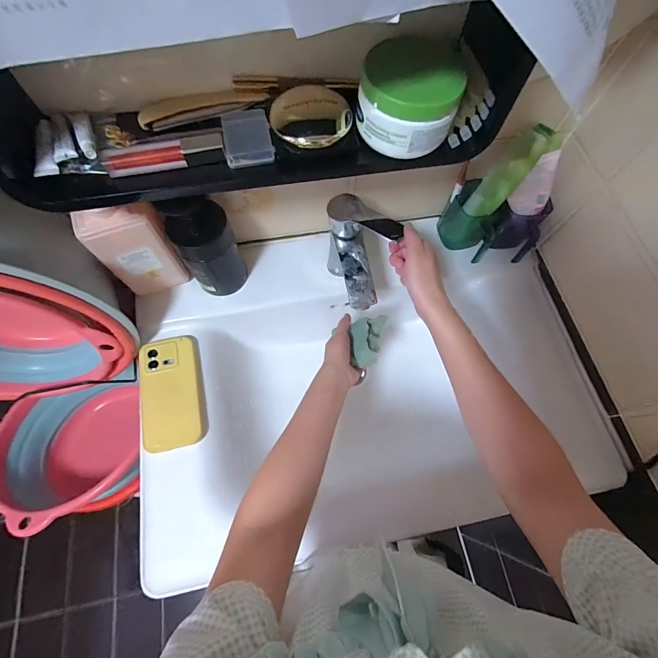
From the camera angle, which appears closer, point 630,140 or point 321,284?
point 630,140

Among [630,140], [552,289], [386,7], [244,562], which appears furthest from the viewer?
[552,289]

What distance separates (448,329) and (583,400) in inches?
13.72

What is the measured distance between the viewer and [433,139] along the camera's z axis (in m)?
0.320

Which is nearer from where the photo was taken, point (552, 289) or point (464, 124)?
point (464, 124)

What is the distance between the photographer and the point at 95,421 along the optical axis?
87.3cm

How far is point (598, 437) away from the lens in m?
0.537

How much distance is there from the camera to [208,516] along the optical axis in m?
0.503

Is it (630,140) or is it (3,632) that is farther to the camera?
(3,632)

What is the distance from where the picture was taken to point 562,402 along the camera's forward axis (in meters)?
0.568

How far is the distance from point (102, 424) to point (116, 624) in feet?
2.663

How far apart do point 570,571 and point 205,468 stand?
0.448m

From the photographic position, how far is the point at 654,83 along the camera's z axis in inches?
15.75

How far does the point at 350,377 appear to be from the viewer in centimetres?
48.4

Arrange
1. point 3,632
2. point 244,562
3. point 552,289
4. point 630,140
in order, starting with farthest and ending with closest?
1. point 3,632
2. point 552,289
3. point 630,140
4. point 244,562

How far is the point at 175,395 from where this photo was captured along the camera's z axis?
528 mm

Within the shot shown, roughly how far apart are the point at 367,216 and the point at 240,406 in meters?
0.381

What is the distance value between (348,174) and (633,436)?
552 millimetres

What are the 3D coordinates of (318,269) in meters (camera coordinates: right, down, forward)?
(-0.019, -0.108, 0.622)

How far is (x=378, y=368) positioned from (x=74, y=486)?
0.746 meters

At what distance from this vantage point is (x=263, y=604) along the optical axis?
24.8 cm

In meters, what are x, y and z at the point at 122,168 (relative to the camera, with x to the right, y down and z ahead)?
(-0.193, -0.150, 0.322)

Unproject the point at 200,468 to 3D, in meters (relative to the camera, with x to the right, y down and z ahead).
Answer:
(-0.191, 0.208, 0.511)
